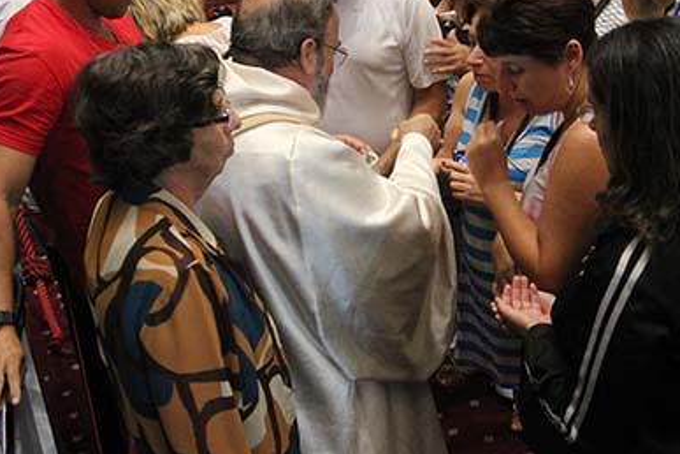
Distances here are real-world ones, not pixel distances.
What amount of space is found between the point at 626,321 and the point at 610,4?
6.50 feet

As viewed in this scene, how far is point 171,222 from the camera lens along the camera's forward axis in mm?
1442

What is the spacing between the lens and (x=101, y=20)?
2.22m

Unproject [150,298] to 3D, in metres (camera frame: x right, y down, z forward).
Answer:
(-0.29, 0.11, 1.39)

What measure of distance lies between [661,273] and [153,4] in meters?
1.94

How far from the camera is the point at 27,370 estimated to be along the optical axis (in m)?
1.89

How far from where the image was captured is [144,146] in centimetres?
143

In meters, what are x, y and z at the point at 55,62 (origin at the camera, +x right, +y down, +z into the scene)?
(-0.63, -0.36, 1.99)

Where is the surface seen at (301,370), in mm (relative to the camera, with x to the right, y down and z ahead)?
(-70, 261, 1664)

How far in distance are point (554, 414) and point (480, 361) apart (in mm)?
1214

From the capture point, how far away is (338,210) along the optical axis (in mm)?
1558

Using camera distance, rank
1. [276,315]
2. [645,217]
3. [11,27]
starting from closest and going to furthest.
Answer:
1. [645,217]
2. [276,315]
3. [11,27]

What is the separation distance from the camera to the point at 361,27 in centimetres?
262

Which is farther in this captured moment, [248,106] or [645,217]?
[248,106]

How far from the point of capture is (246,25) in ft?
5.80

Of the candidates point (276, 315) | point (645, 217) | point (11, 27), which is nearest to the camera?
point (645, 217)

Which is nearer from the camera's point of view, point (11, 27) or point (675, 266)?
point (675, 266)

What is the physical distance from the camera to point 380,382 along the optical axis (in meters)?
1.73

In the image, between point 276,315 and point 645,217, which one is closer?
point 645,217

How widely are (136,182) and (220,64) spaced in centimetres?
28

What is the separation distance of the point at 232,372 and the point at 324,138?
43 centimetres

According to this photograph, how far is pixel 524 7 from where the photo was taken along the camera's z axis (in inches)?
70.1

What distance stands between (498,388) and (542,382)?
116cm
